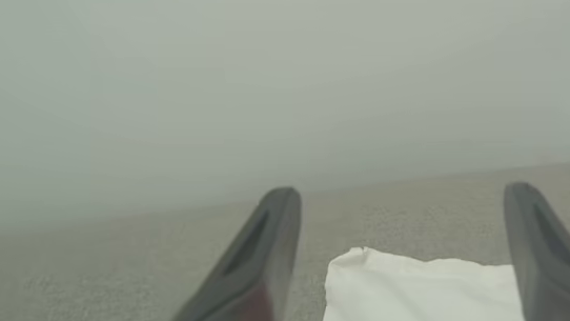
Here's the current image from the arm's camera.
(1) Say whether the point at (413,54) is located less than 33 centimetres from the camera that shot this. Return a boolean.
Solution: False
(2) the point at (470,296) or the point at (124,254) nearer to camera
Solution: The point at (470,296).
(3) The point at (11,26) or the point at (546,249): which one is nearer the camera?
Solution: The point at (546,249).
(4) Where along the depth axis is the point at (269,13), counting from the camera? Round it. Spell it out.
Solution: Fifty-four centimetres.
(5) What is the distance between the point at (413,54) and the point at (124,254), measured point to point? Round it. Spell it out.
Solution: Thirty-six centimetres.
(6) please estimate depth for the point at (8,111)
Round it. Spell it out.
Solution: Fifty-eight centimetres.
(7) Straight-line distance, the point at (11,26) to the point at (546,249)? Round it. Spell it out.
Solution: Fifty-six centimetres.
